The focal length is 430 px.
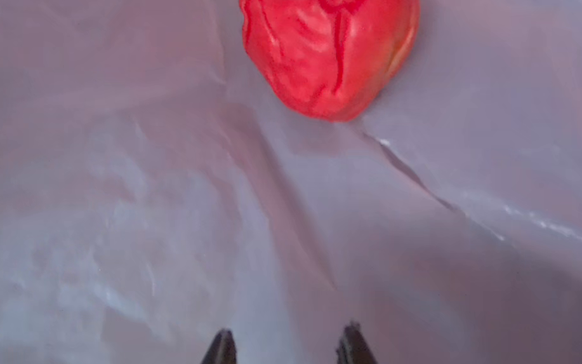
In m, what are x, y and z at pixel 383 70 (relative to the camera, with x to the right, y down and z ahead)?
(0.036, -0.042, 0.166)

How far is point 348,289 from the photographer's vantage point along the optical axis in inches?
6.87

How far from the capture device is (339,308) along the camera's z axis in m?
0.173

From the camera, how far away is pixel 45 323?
0.621ft

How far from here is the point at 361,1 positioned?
153mm

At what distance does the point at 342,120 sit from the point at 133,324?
4.58 inches

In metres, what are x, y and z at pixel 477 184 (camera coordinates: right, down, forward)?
(0.075, 0.000, 0.176)

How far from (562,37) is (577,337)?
11.5 centimetres

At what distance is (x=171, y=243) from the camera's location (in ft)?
0.624

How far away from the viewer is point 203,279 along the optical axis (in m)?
0.185

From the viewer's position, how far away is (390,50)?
0.163m

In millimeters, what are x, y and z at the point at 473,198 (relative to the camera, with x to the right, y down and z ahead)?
(72, 5, 175)

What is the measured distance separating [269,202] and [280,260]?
2.3 cm

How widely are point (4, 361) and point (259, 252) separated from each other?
0.375 ft

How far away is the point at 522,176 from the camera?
174mm

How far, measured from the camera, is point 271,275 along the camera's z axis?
181 mm

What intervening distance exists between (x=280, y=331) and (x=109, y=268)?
7.8cm
